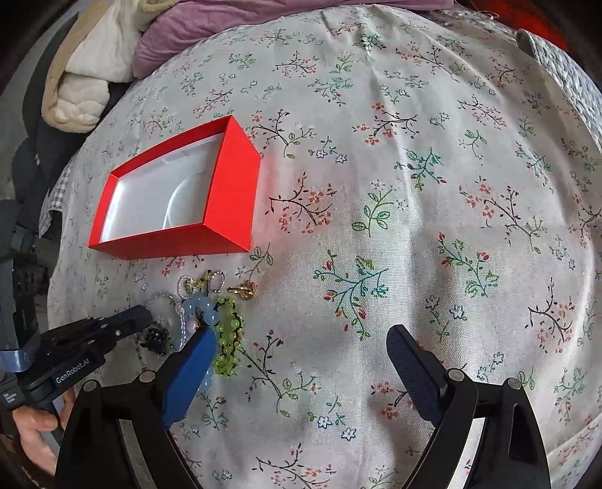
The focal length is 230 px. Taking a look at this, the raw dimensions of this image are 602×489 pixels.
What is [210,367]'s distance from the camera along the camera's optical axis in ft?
0.51

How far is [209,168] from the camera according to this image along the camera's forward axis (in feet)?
0.53

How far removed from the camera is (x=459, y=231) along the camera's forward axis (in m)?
0.13

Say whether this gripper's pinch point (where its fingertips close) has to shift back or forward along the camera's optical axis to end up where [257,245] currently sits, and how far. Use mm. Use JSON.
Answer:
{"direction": "forward", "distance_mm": 43}

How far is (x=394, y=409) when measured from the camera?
0.379 feet

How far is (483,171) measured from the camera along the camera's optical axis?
5.20 inches

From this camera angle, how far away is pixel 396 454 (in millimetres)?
103

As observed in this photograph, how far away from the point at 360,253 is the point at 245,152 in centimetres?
11.6

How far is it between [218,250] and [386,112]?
18.7 centimetres

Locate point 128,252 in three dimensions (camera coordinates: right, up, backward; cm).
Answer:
(-17.3, 1.2, -18.3)

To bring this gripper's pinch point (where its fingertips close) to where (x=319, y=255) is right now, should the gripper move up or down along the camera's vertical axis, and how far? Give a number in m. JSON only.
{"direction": "up", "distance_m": 0.043}

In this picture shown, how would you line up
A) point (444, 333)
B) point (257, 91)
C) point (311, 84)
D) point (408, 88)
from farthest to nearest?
point (257, 91)
point (311, 84)
point (408, 88)
point (444, 333)

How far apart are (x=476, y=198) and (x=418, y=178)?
49mm

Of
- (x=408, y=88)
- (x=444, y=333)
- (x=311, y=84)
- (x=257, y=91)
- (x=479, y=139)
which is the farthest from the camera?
(x=257, y=91)

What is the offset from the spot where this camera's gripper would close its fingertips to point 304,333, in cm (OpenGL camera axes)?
(0.1, -0.7, -1.2)

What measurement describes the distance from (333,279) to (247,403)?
0.11 meters

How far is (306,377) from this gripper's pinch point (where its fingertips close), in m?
0.04

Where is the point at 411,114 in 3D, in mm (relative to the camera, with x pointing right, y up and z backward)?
(98, 135, -158)

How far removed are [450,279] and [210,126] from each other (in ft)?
0.67

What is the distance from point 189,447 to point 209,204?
0.20 metres

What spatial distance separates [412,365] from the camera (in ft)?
0.26

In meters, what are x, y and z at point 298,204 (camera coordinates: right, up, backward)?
(-0.003, 0.046, -0.171)

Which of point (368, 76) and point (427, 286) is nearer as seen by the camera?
point (427, 286)

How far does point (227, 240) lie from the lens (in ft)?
0.49

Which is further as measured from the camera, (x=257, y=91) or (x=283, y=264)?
(x=257, y=91)

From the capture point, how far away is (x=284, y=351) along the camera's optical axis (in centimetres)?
14.2
